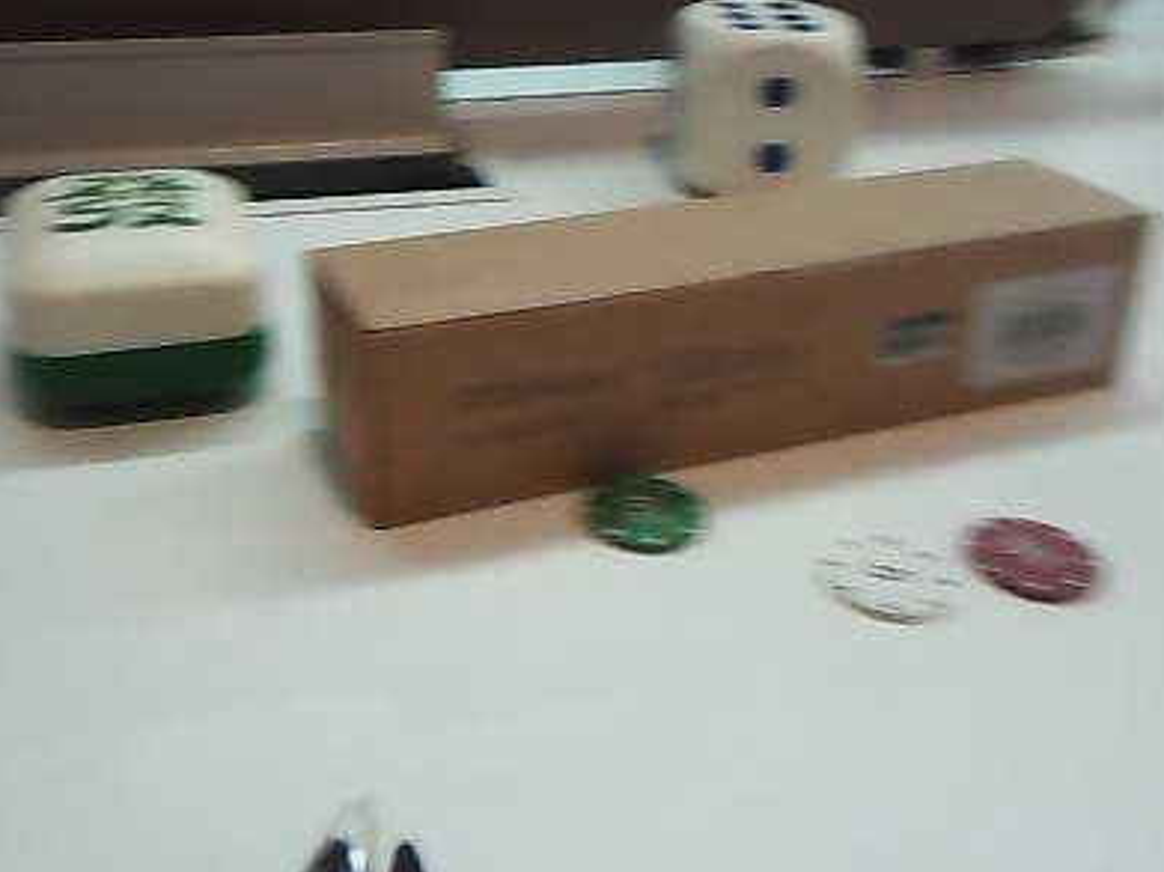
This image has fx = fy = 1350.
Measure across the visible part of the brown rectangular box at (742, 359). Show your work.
True size ≈ 8.7 cm
Edge pixels: (721, 200), (754, 451)
Size in the image = √((754 − 721)² + (451 − 200)²) = 253 px
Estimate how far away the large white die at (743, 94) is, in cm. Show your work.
True size ≈ 8.6 cm
Edge pixels: (675, 93), (863, 98)
Size in the image = √((863 − 675)² + (98 − 93)²) = 188 px
Distance = focal length × true size / size in the image = 1350 × 8.6 / 188 = 61.8 cm
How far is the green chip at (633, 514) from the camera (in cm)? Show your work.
True size ≈ 3.6 cm
Edge pixels: (587, 514), (704, 514)
Size in the image = 704 − 587 = 117 px
Distance = focal length × true size / size in the image = 1350 × 3.6 / 117 = 41.5 cm
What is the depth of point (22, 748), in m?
0.327
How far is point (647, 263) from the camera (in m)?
0.425
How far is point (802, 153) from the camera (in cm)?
64.0
